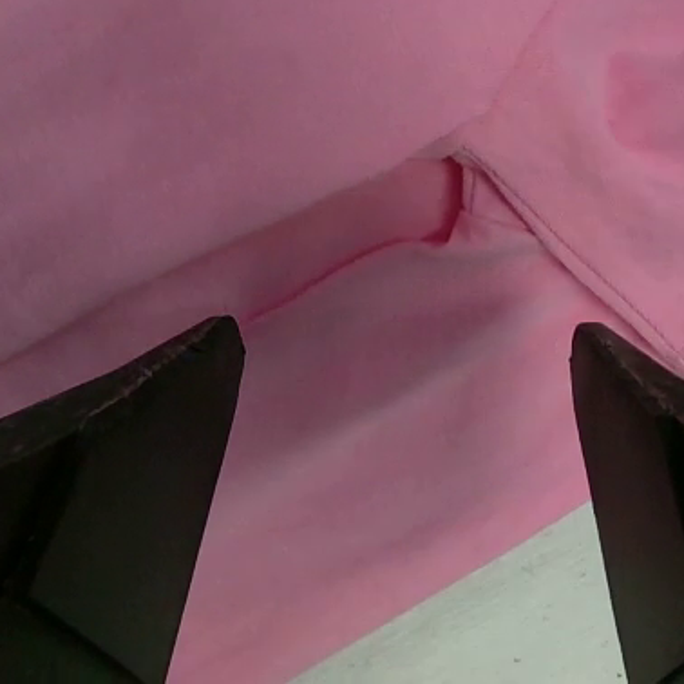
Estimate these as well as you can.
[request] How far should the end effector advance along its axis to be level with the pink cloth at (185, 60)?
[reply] The axial distance from the jaws to the pink cloth at (185, 60) is 3.7 centimetres.
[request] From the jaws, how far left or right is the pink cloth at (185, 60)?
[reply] The left/right gap between the gripper fingers and the pink cloth at (185, 60) measures 4.3 centimetres to the left.
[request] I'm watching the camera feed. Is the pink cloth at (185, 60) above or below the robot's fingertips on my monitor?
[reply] In the 2D image, the pink cloth at (185, 60) is above the robot's fingertips.
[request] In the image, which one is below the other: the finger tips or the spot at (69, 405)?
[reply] The spot at (69, 405) appears below the finger tips in the image.
